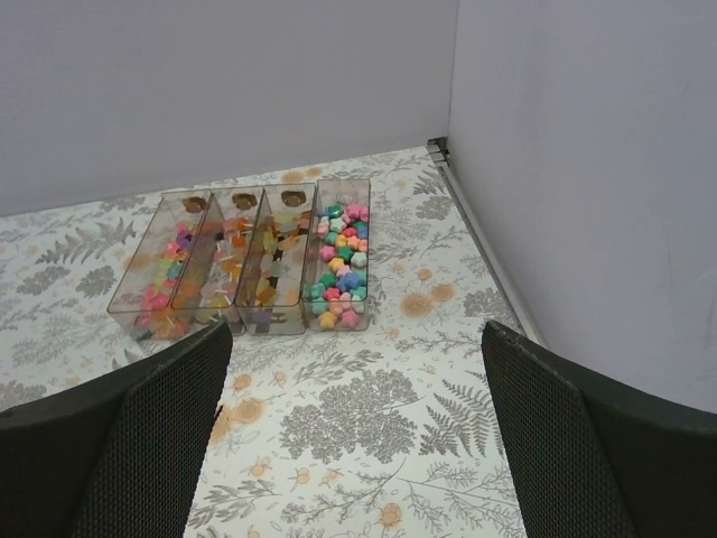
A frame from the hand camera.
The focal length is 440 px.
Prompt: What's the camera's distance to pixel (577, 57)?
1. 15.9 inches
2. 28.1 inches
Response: 1.

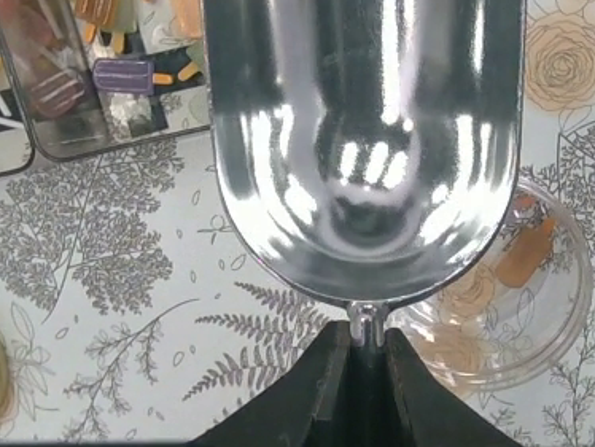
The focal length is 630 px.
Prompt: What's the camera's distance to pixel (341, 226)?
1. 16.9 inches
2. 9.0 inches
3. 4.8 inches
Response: 3.

